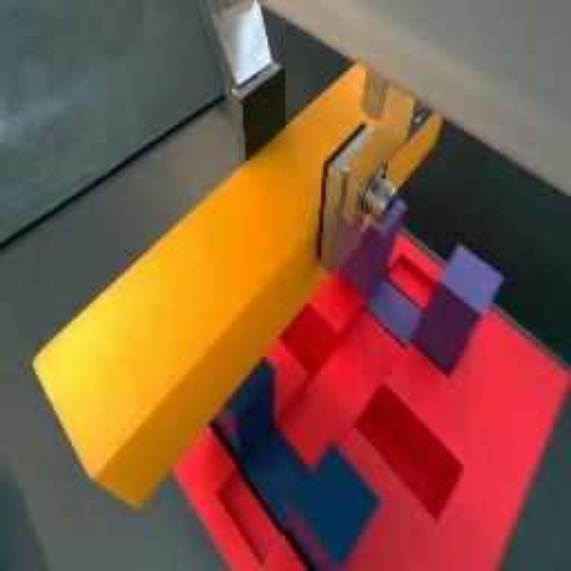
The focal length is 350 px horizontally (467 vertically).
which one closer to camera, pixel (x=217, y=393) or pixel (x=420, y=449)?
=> pixel (x=217, y=393)
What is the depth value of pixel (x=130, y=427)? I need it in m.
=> 0.091 m
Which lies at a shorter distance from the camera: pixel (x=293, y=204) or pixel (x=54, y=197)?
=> pixel (x=293, y=204)
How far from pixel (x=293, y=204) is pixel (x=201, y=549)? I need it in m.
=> 0.209 m
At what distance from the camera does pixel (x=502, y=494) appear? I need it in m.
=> 0.212 m
